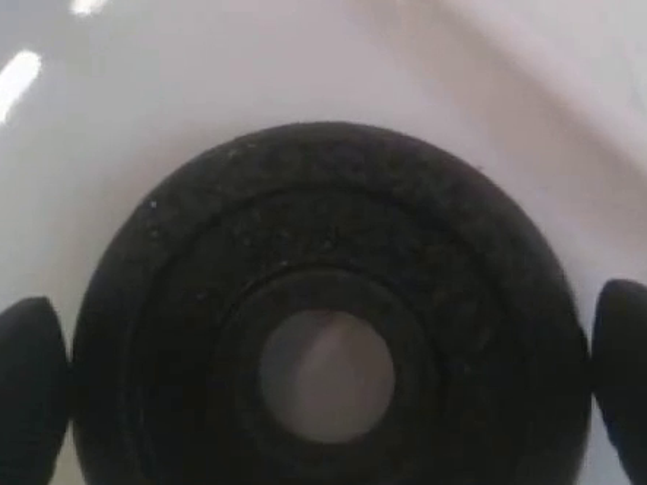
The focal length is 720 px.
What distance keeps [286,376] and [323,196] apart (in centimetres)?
3.7

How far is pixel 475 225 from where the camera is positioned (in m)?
0.116

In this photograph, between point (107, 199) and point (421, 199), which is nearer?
point (421, 199)

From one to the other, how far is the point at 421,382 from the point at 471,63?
2.39 inches

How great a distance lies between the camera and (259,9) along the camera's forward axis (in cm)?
13.7

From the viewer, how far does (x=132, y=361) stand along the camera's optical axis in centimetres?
11.7

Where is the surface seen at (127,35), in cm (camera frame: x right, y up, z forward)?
(-3.8, 4.0, 13.9)

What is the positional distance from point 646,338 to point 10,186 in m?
0.114

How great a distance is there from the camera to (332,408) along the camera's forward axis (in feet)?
0.438

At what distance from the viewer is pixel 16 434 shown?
93 mm

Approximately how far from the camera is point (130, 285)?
0.118 metres

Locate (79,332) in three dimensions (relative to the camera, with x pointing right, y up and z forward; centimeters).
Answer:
(-3.8, -1.4, 11.4)

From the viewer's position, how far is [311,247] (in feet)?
0.385

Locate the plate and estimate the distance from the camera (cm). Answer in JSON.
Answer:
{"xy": [469, 341], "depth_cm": 11.7}

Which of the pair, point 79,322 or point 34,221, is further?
point 34,221

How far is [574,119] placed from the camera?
0.136 metres

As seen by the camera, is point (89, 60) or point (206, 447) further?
point (89, 60)

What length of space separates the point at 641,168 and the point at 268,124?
0.233 ft
